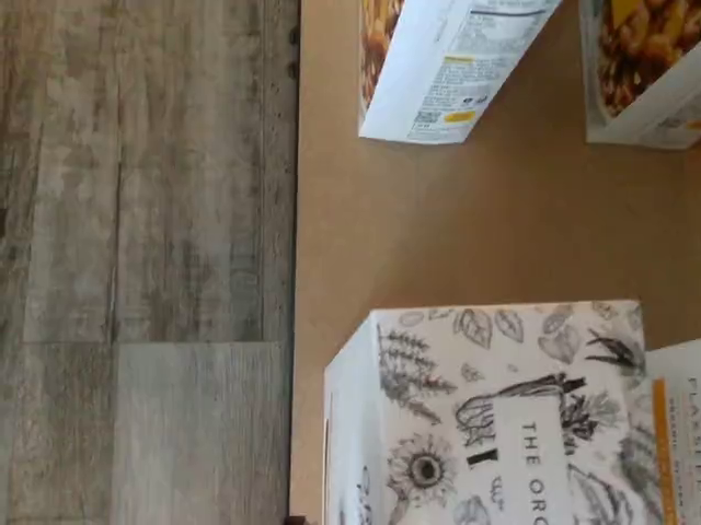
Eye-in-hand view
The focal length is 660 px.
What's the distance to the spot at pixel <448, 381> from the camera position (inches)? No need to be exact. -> Somewhere near 6 inches.
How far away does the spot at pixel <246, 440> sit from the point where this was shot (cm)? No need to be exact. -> The depth is 38 centimeters.
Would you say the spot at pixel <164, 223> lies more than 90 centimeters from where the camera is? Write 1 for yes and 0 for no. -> 0
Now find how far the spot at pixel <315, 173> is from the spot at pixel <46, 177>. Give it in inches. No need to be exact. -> That's roughly 7 inches.
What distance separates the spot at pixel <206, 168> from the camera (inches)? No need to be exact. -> 16 inches, roughly.
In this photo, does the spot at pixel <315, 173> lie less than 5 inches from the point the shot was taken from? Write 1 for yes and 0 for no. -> 0
